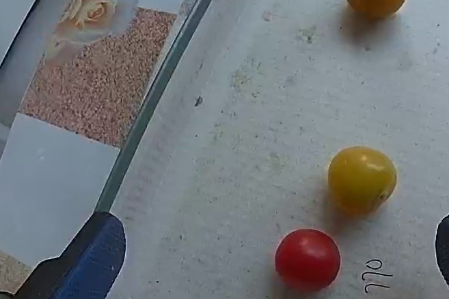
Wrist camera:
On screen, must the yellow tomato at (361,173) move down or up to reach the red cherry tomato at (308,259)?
Down.
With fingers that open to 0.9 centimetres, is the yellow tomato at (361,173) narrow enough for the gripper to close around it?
Nope.
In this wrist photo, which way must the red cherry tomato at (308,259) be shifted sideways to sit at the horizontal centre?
Left.
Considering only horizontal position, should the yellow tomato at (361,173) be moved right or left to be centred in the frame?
Left.
